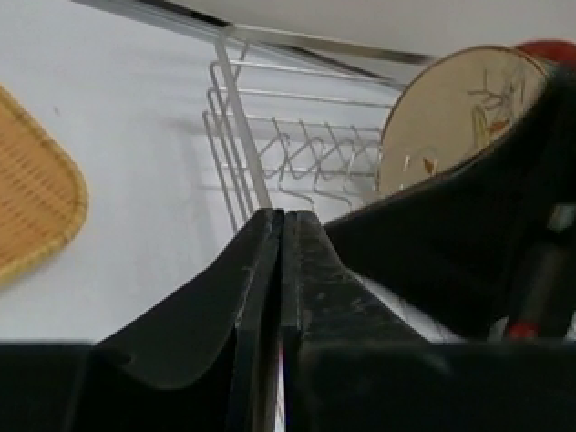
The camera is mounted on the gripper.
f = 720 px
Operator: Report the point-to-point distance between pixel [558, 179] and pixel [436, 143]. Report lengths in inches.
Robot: 16.5
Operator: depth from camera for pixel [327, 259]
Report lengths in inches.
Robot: 4.4
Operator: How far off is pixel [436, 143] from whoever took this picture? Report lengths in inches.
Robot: 25.0
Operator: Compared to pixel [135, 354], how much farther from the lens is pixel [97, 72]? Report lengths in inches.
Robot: 22.1
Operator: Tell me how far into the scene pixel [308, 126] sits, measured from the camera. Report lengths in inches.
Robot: 28.0
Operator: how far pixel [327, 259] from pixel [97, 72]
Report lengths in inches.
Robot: 22.5
